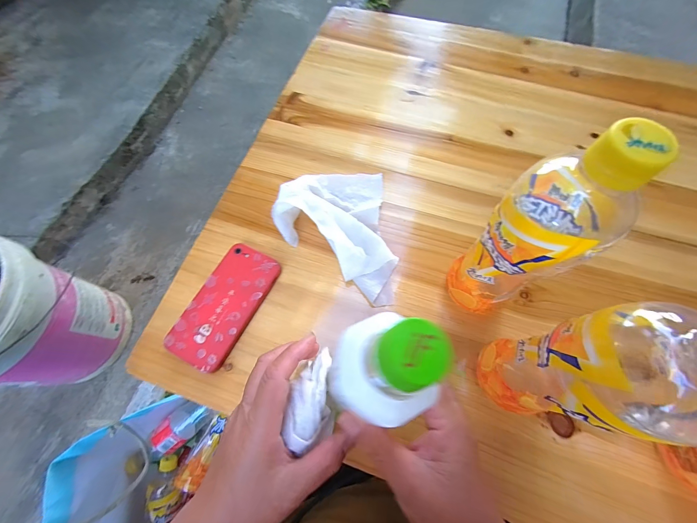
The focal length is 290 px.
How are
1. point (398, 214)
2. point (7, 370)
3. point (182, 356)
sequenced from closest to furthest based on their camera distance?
point (182, 356), point (398, 214), point (7, 370)

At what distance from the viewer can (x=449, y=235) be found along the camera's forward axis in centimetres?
35.6

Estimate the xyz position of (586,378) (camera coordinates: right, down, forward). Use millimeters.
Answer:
(122, 60, 150)

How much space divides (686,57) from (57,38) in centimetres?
234.2

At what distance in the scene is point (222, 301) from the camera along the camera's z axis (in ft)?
1.07

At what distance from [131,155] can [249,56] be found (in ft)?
2.25

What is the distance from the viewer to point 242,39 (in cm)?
134.9

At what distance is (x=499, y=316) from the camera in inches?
12.69

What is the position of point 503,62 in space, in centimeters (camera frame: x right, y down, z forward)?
(25.1, -32.2, 47.6)

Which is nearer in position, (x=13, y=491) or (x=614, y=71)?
(x=614, y=71)

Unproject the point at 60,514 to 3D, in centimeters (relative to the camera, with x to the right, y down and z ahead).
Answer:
(-44.6, 39.1, 45.4)

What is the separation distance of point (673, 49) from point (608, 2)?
29.3 cm

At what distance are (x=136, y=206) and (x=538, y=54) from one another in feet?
3.80

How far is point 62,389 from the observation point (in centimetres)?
82.4

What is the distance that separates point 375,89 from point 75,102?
1229mm

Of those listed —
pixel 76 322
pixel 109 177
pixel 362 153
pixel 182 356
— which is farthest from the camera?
pixel 109 177

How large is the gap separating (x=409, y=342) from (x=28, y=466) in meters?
1.13

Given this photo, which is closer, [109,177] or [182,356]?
[182,356]

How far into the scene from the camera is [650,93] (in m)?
0.45

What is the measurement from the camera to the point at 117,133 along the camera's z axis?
1.02 metres

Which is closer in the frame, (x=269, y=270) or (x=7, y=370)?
(x=269, y=270)

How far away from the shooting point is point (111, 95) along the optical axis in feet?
3.57

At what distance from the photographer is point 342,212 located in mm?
341
